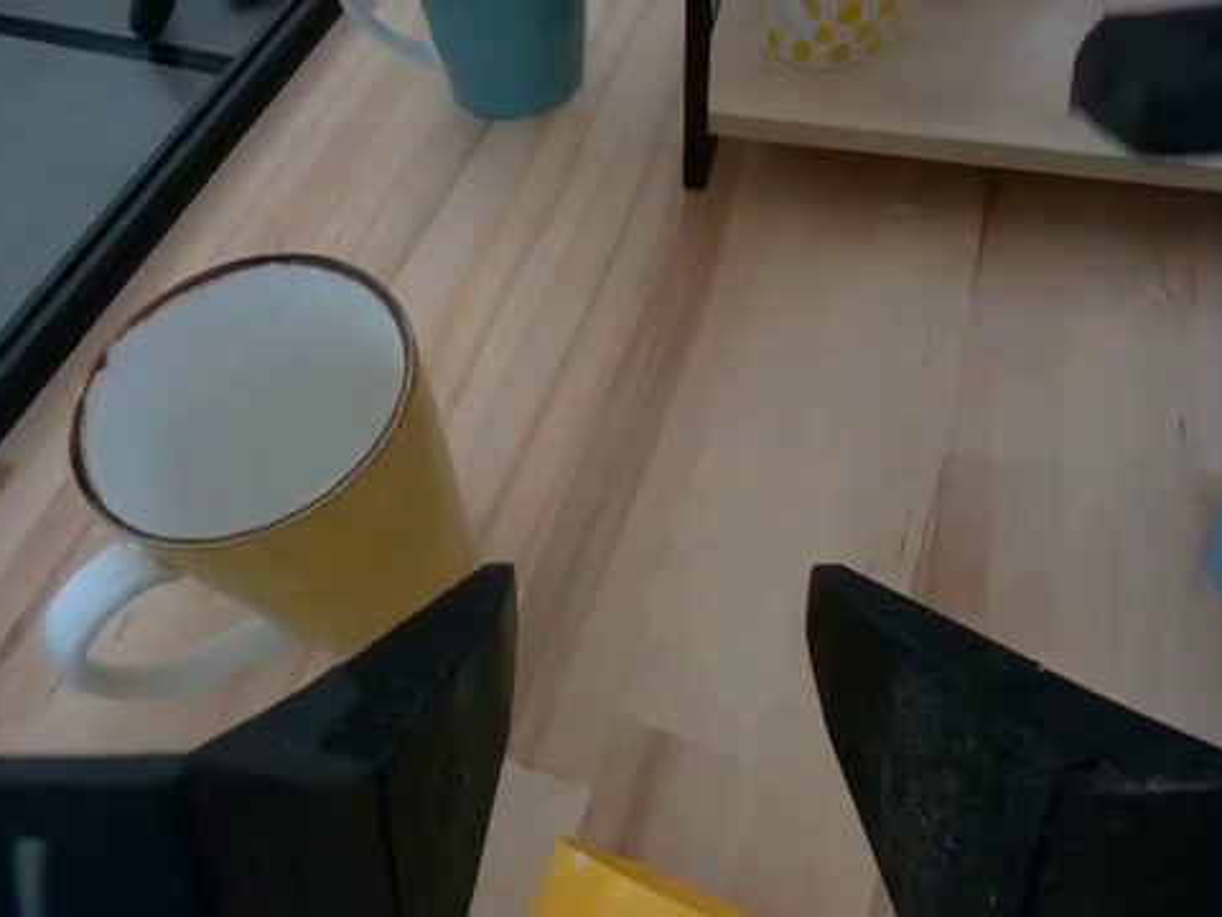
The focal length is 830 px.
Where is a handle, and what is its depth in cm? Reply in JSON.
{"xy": [123, 571], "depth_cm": 21.3}
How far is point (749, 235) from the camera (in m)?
0.393
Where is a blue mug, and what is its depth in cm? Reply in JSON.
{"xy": [507, 42], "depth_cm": 40.4}
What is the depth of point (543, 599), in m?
0.307
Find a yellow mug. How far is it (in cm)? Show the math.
Location: (258, 454)
Edge pixels: (95, 506), (439, 422)
Apparent span = √((439 − 95)² + (506 − 422)²) = 354 px
Real span ≈ 8.9 cm
Distance from the camera = focal length × real span ÷ apparent span = 830 × 8.9 ÷ 354 = 20.9 cm
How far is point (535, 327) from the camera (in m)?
0.373
